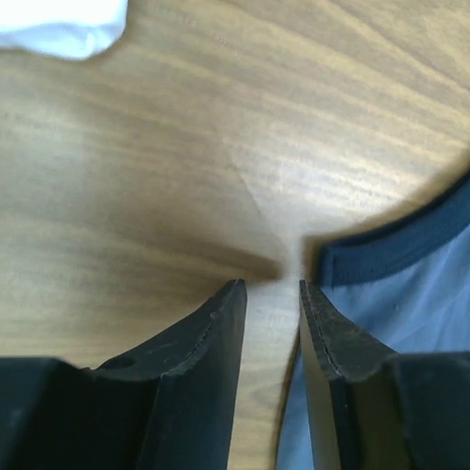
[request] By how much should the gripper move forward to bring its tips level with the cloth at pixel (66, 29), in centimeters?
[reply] The cloth at pixel (66, 29): 2.1 centimeters.
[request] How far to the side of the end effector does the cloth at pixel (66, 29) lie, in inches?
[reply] It comes to 1.9 inches left.
